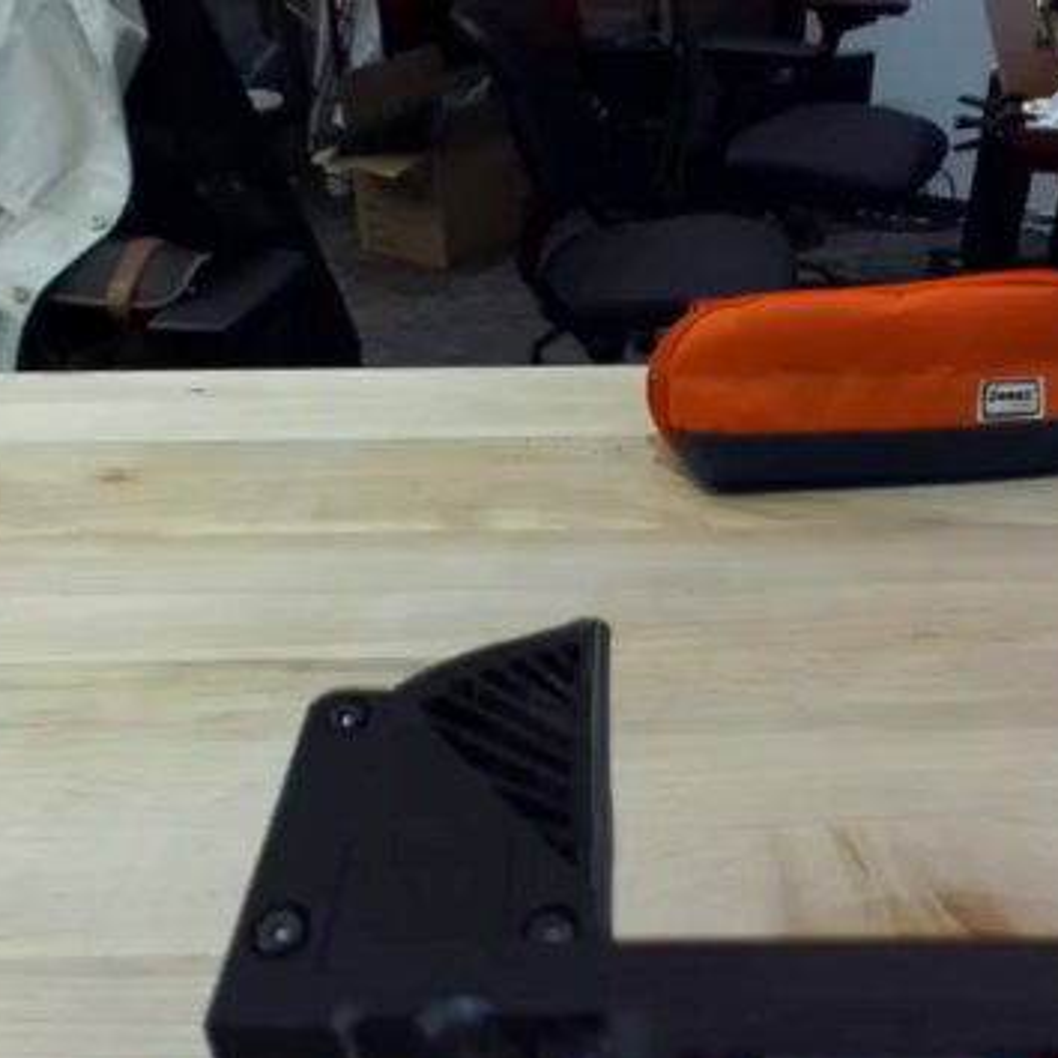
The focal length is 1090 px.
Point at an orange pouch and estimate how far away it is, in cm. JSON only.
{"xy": [898, 384], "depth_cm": 53.1}
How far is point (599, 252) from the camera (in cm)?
192.8
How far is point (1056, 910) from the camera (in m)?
0.355
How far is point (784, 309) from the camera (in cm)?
52.1
